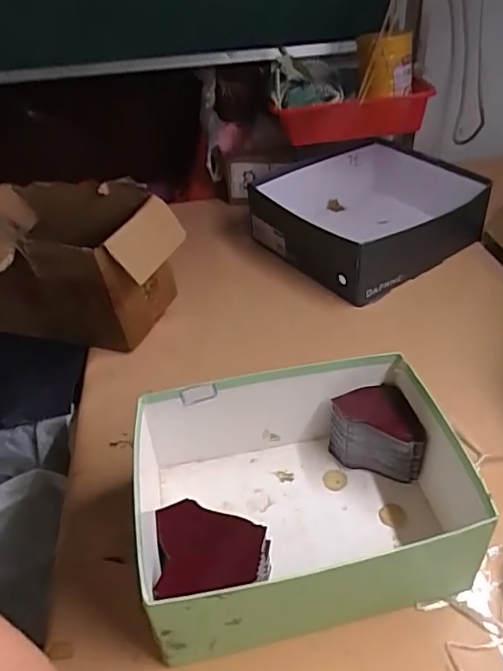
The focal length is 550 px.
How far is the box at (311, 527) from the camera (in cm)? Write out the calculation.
Edge pixels: (137, 575), (487, 488)
Real size ≈ 36.4 cm
Size in pixels = √((487 - 137)² + (575 - 488)²) = 361 px
Depth = focal length × real size / size in pixels = 550 × 36.4 / 361 = 55.5 cm
